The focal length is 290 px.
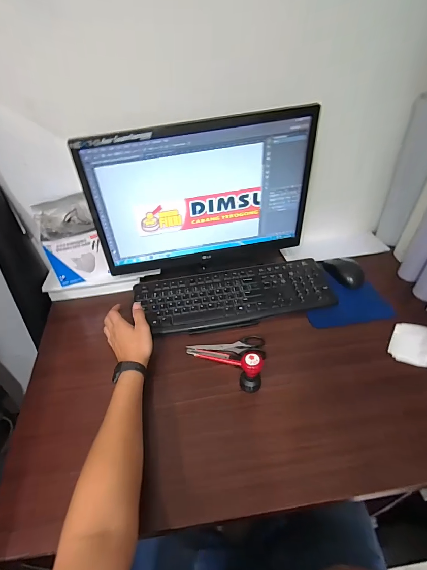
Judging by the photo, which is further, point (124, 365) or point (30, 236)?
point (30, 236)

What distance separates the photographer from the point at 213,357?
0.562m

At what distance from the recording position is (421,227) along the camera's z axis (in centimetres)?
70.4

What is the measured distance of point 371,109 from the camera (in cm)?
73.5

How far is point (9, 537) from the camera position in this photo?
348mm

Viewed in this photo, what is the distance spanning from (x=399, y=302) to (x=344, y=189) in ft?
1.034

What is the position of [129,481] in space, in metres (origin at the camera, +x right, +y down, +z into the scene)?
(-0.107, 0.247, 0.335)

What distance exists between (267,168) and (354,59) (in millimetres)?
342

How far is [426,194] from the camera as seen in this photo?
0.701 m

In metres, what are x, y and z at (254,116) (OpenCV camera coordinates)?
(0.066, -0.287, 0.560)

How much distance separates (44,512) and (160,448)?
195 millimetres

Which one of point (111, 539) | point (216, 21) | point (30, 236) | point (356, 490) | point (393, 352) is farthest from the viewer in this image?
point (216, 21)

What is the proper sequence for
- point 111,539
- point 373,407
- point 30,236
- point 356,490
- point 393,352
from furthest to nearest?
point 30,236 > point 393,352 > point 373,407 > point 356,490 > point 111,539

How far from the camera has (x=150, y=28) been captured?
75.7 centimetres

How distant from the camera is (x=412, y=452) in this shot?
1.412 ft

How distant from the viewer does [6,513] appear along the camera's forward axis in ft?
1.179

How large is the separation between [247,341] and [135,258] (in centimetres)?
30.7

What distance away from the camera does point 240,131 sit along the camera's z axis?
565 mm

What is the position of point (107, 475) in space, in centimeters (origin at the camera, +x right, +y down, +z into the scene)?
(-13.0, 23.3, 32.5)

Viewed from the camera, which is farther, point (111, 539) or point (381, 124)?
point (381, 124)

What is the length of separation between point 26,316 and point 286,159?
0.694 meters

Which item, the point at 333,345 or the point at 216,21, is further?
the point at 216,21

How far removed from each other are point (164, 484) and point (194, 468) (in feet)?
0.162
